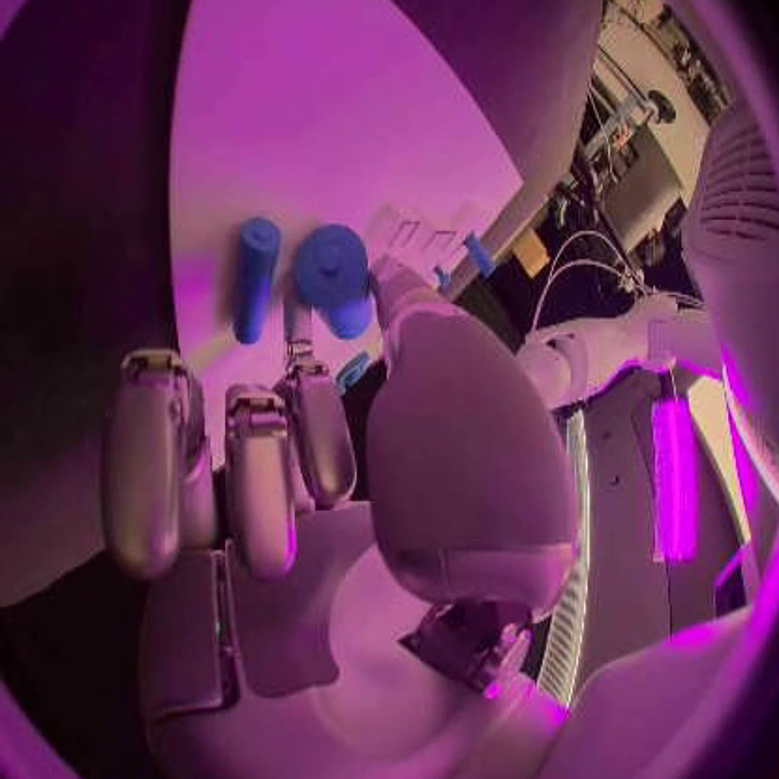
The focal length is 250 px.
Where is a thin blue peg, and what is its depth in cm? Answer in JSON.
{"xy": [258, 276], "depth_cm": 8.2}
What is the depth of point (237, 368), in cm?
15.3
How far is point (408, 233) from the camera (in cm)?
14.0
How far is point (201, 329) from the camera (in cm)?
10.3
